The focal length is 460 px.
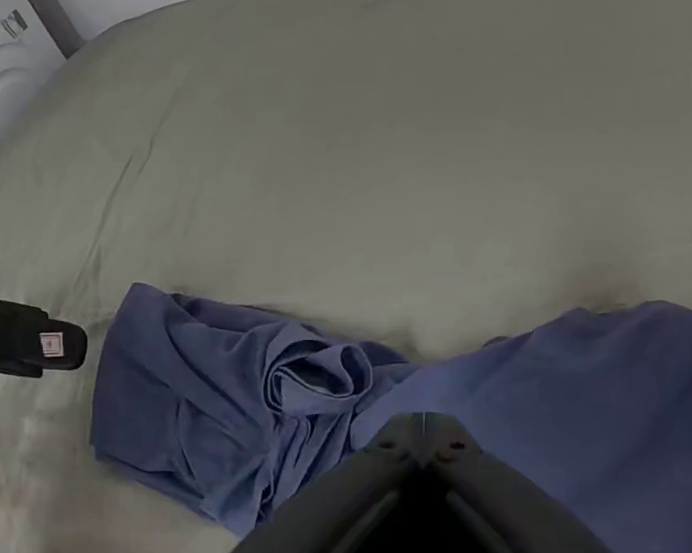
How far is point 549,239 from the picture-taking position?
0.274 m

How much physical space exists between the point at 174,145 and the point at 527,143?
1.321 ft

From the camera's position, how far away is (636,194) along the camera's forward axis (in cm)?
26.3

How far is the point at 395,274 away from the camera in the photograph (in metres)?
0.304

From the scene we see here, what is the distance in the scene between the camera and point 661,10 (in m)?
0.362

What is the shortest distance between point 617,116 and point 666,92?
0.060m

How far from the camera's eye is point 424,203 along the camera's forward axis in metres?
0.329

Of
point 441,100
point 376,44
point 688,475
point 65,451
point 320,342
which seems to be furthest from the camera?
point 376,44

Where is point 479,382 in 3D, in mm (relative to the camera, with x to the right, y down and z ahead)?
(60, 50, 203)

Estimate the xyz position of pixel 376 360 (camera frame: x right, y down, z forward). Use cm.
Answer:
(1.7, 4.9, 26.2)

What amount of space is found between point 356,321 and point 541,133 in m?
0.205

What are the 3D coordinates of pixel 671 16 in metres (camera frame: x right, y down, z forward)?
(0.348, -0.281, 0.352)

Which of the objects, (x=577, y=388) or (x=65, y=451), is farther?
(x=65, y=451)

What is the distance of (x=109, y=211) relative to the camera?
19.15 inches

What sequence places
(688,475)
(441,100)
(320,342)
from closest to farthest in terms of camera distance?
(688,475)
(320,342)
(441,100)

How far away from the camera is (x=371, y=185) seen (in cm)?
36.0

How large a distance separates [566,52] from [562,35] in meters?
0.037

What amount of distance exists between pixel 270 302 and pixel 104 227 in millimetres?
269

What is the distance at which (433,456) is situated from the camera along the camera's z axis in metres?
0.086

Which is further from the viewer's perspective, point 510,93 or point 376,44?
point 376,44

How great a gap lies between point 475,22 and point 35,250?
2.028 feet

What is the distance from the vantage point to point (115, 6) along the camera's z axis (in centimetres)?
115.6

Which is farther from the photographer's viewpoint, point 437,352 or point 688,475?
point 437,352
